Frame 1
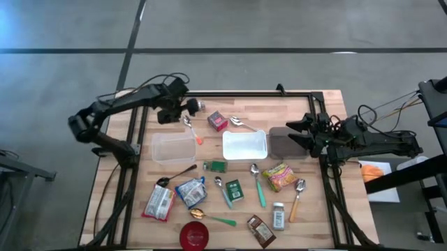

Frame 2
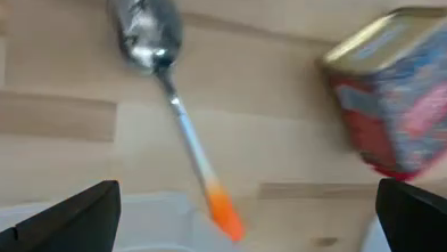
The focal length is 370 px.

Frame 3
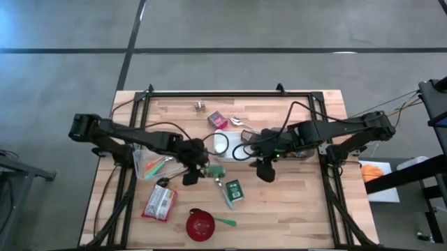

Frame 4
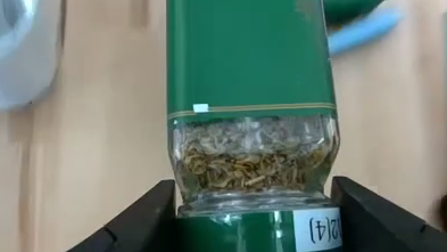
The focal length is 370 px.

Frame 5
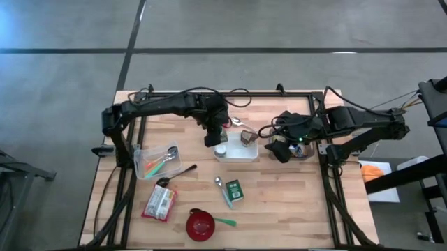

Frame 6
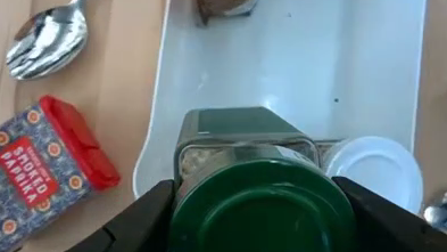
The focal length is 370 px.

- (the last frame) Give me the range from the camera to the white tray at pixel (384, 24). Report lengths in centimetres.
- About 27.0 cm
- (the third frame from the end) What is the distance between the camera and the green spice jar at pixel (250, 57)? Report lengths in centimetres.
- About 9.1 cm
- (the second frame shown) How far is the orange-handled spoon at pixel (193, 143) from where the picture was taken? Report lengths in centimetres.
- About 21.3 cm
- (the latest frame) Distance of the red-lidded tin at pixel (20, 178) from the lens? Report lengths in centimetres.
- About 20.7 cm
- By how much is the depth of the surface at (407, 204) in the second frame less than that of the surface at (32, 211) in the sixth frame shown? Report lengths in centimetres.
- 11.2 cm
